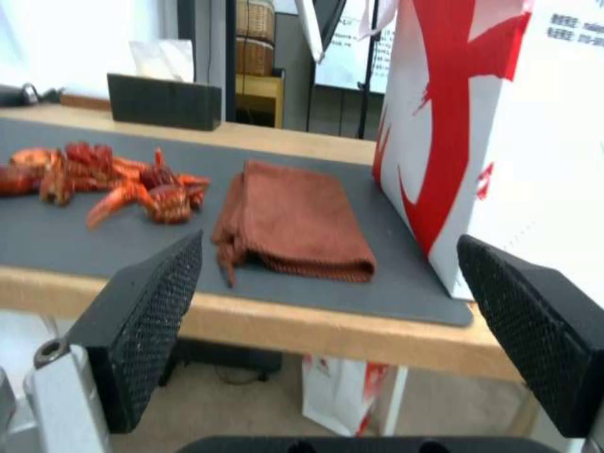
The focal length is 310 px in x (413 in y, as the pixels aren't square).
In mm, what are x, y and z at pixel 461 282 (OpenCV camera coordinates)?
(127, 33, 245)

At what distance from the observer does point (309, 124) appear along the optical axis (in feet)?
8.63

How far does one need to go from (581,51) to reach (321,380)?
93.6 centimetres

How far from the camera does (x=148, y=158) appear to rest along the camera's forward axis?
1.554 ft

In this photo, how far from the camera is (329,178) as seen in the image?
42.0cm

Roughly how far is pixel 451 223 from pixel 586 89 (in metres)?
0.11

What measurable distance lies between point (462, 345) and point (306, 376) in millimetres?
876

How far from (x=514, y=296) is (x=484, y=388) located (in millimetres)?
1407

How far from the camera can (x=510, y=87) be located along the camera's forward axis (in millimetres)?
204

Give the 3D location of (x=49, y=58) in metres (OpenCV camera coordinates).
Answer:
(-0.659, -0.331, 0.795)

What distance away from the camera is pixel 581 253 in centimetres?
23.9

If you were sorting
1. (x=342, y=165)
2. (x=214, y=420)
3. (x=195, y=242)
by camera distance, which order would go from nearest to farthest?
(x=195, y=242)
(x=342, y=165)
(x=214, y=420)

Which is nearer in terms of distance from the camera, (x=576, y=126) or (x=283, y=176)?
(x=576, y=126)

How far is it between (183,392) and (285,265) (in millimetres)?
1013

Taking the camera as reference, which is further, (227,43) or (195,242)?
(227,43)

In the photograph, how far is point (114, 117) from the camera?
26.84 inches

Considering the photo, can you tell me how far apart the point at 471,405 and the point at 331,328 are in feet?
4.06

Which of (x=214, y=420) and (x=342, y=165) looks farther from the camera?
(x=214, y=420)

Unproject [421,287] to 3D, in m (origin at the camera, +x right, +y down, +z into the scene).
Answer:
(0.100, 0.038, 0.258)

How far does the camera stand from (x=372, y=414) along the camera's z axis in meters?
1.08

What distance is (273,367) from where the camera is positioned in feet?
3.72

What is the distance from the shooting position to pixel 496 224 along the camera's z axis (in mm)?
231

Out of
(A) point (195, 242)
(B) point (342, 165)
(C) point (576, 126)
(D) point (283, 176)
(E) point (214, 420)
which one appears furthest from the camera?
(E) point (214, 420)
